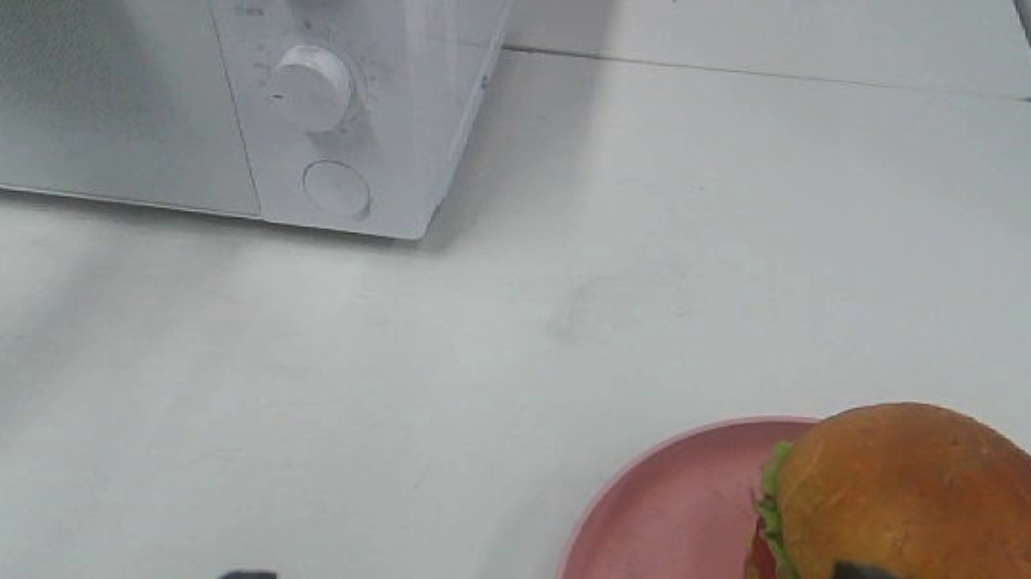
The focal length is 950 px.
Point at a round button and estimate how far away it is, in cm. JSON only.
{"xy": [336, 187], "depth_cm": 51.1}
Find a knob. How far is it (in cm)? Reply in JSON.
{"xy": [311, 79], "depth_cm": 44.5}
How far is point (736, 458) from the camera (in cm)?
43.7
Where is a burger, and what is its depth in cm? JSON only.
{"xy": [908, 488], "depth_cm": 32.2}
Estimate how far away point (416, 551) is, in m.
0.417
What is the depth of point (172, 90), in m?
0.482
